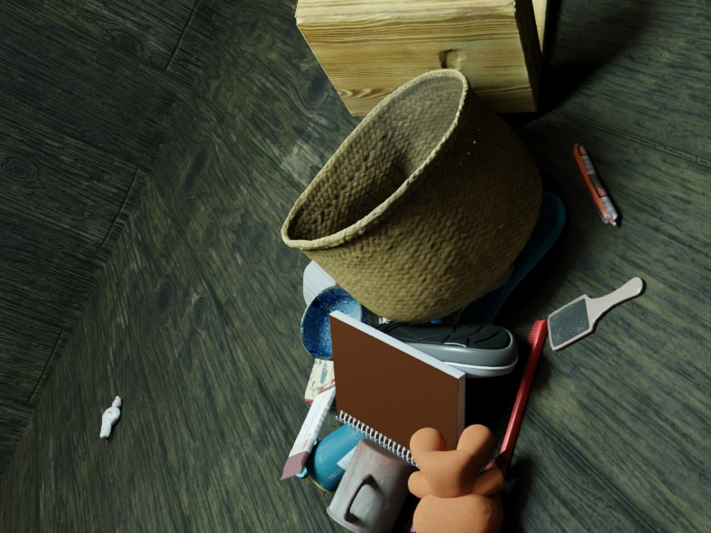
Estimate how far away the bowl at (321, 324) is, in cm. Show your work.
Edge pixels: (354, 298), (304, 348)
Actual size across the view ≈ 10.6 cm
Size in the image = sqrt((354 - 304)^2 + (348 - 298)^2) = 71 px
Focal length ≈ 830 px
Distance = focal length * actual size / size in the image = 830 * 10.6 / 71 = 123.9 cm
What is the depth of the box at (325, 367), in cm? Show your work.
Edge pixels: (366, 309), (304, 400)
Actual size across the view ≈ 17.5 cm
Size in the image = sqrt((366 - 304)^2 + (400 - 309)^2) = 110 px
Distance = focal length * actual size / size in the image = 830 * 17.5 / 110 = 132.0 cm
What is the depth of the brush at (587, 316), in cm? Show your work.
Edge pixels: (548, 336), (644, 281)
Actual size across the view ≈ 12.4 cm
Size in the image = sqrt((644 - 548)^2 + (336 - 281)^2) = 111 px
Distance = focal length * actual size / size in the image = 830 * 12.4 / 111 = 92.7 cm
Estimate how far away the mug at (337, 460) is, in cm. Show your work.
Edge pixels: (349, 426), (315, 484)
Actual size across the view ≈ 9.6 cm
Size in the image = sqrt((349 - 315)^2 + (484 - 426)^2) = 67 px
Distance = focal length * actual size / size in the image = 830 * 9.6 / 67 = 118.9 cm
